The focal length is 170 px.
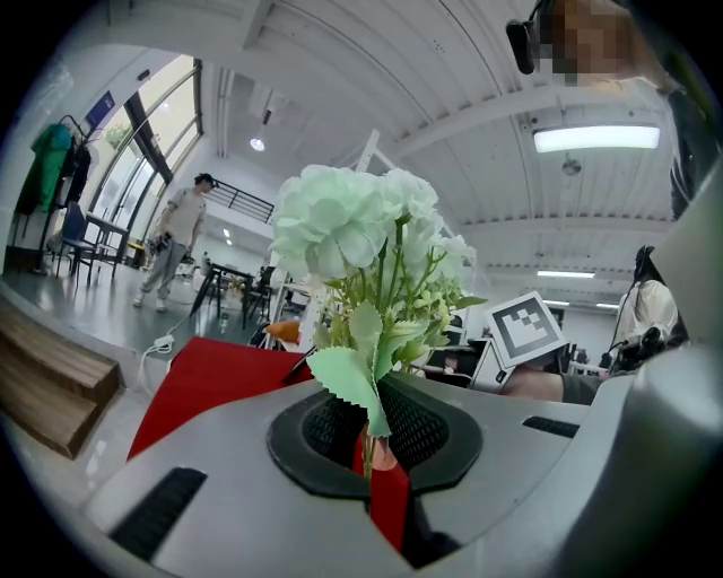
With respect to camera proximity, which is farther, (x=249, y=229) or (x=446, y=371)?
(x=249, y=229)

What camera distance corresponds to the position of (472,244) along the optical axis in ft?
10.32

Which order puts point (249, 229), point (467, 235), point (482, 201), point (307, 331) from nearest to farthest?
point (307, 331), point (482, 201), point (467, 235), point (249, 229)

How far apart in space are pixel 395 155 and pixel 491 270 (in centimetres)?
374.1

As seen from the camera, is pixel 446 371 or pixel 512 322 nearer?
pixel 512 322

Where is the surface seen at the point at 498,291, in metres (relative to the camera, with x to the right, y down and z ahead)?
(3.831, 0.109, 4.208)

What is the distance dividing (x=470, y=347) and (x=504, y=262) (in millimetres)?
4569

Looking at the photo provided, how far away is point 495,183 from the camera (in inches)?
65.57

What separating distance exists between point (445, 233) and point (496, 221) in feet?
5.88

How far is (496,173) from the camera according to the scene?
4.972 ft

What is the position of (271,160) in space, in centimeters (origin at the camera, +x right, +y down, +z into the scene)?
(-293.8, -398.6, 421.4)

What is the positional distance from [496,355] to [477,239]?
361.3 centimetres

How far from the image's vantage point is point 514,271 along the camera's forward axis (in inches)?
132.62

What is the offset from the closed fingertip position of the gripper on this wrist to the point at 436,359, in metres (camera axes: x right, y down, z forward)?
(0.075, 0.031, 0.073)

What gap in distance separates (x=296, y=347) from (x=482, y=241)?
357.0cm

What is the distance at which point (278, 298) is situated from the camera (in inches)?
43.35

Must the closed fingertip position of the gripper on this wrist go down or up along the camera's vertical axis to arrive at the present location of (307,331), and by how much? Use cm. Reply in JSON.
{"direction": "down", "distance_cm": 12.5}

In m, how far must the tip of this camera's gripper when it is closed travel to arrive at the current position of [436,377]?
0.12

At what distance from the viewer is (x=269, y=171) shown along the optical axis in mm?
4742

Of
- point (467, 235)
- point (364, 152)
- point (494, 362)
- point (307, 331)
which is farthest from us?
point (467, 235)

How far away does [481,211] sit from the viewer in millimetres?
2265

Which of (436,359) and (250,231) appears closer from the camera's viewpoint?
(436,359)

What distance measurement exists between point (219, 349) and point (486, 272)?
500.5 cm

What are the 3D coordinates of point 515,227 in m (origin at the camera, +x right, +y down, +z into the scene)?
(2.368, -0.961, 2.107)

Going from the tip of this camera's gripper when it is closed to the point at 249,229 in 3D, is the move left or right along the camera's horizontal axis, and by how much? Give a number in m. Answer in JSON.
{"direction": "left", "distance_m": 3.838}

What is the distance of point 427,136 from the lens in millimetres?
1300

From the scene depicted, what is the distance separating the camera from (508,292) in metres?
4.02
